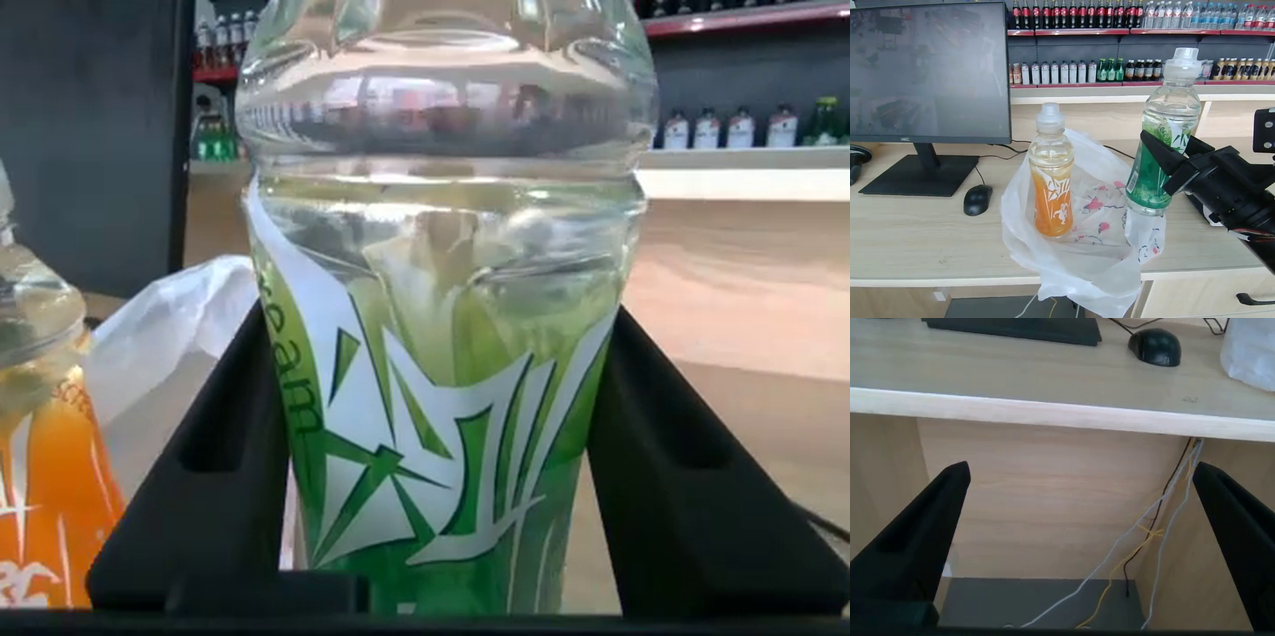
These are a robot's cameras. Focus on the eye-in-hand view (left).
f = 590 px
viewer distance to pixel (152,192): 393 millimeters.
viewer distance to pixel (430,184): 73 millimeters.
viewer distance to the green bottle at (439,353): 79 millimeters.
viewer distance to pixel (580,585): 295 millimeters.
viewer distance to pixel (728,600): 65 millimeters.
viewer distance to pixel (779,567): 68 millimeters.
